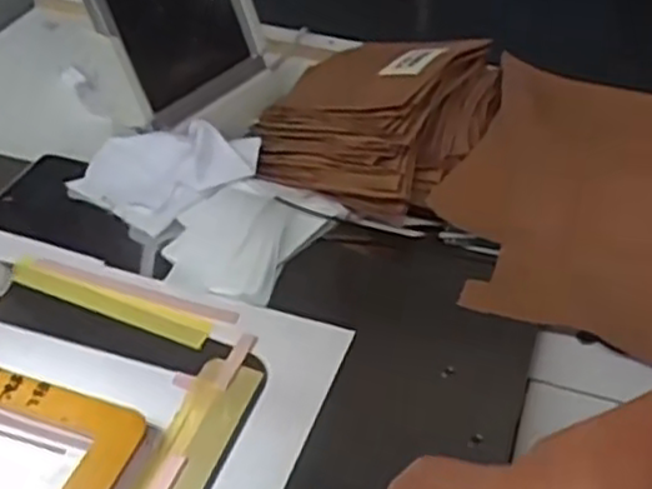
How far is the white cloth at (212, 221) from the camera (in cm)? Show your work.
Edges: (106, 141), (272, 292)
Actual size ~ 18.0 cm
Size in pixels = sqrt((272 - 106)**2 + (292 - 141)**2) = 224 px
Focal length ~ 820 px
Distance from the camera = focal length * actual size / size in pixels = 820 * 18.0 / 224 = 65.9 cm
